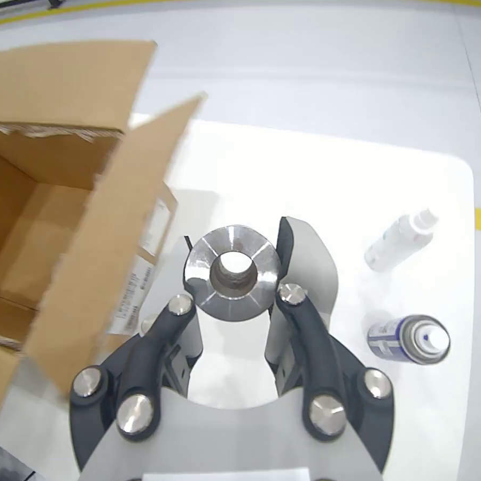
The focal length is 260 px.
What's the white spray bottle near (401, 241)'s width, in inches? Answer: 1.5 in
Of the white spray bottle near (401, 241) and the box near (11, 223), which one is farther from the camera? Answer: the box
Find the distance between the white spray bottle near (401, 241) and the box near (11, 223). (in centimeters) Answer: 60.0 cm
